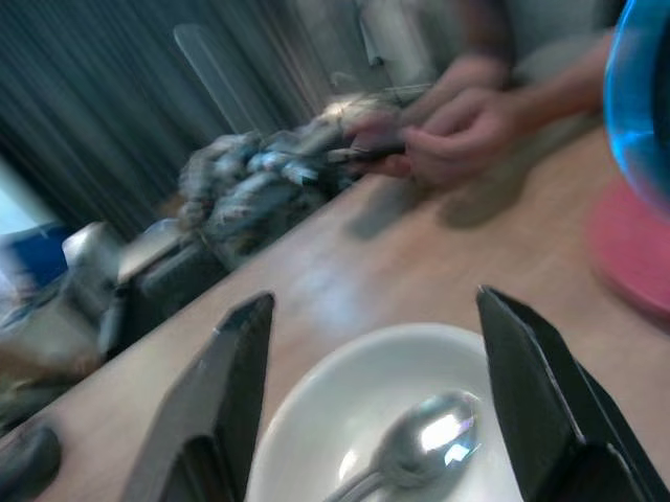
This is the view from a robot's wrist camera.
Input: So how far away from us is pixel column 370, row 245 in this picture? No need to be exact. Don't use digits.
Output: forty-four centimetres
Input: How far away does the spoon at column 408, row 451 sit from the point where this was shot? No need to be exact. Don't use digits.
Output: twenty centimetres
Input: Let me know the depth of pixel column 106, row 434. No need to be exact. Don't use digits.
Output: thirty-eight centimetres
Input: What's the straight distance from the spoon at column 408, row 451 over to pixel column 556, row 205? No need to be exact. Don't use digits.
Output: twenty-four centimetres
